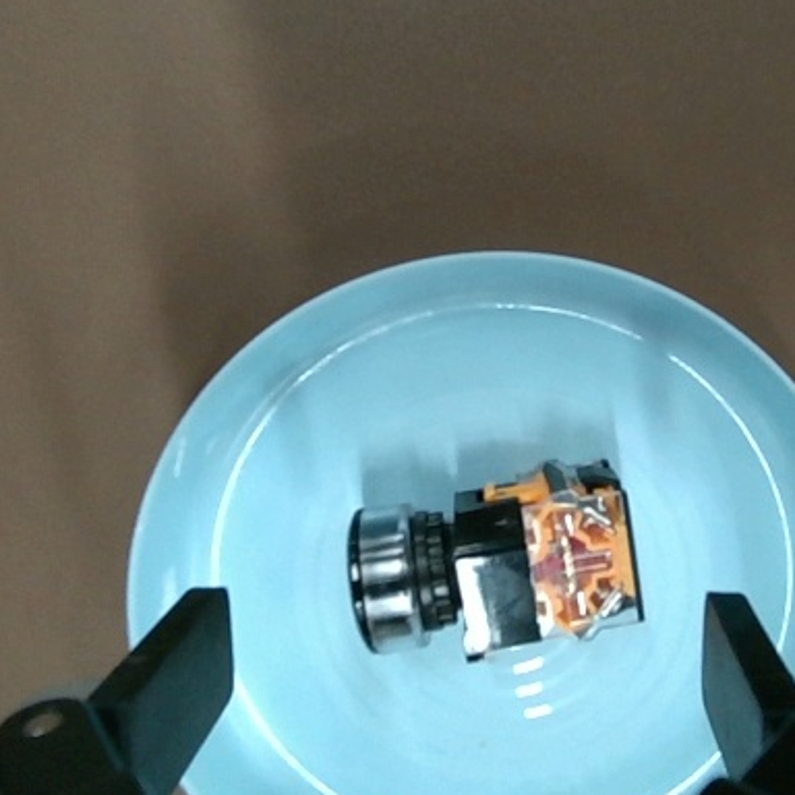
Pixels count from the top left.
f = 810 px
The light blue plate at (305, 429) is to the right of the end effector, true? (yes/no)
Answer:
no
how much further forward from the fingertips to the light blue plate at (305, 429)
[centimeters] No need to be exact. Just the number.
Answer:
4
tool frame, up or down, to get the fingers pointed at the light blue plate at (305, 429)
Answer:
up
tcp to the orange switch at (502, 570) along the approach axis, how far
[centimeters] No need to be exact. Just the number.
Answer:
2
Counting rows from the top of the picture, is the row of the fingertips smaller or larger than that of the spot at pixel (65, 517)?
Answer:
larger
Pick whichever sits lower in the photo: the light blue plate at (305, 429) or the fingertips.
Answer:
the fingertips
